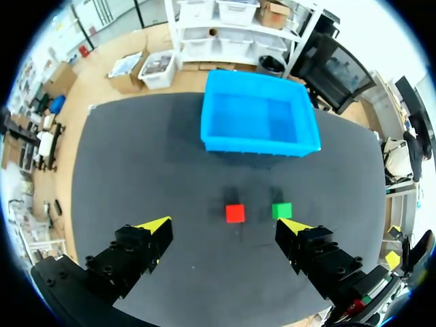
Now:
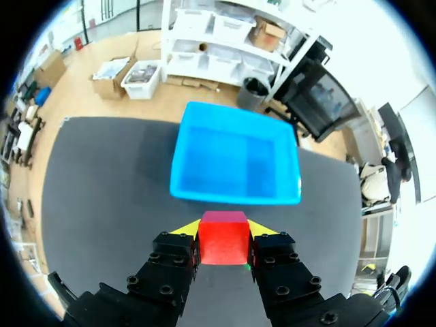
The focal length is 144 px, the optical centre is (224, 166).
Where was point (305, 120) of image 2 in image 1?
[324, 93]
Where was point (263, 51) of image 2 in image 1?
[273, 29]
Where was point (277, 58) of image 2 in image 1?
[288, 35]
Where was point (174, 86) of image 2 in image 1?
[191, 71]
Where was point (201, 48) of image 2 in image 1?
[211, 33]
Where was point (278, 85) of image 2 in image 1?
[293, 61]
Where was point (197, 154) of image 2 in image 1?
[223, 115]
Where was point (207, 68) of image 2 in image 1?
[221, 51]
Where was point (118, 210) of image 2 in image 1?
[151, 170]
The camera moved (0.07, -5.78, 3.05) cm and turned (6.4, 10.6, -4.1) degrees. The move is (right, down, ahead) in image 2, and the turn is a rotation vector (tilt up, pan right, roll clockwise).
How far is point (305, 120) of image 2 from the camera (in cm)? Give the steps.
Same point in image 1: (324, 93)
Lens distortion: too large to triangulate
Depth ≈ 94.4 cm
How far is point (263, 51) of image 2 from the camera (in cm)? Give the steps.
Same point in image 1: (273, 29)
Lens distortion: too large to triangulate
Depth ≈ 85.5 cm
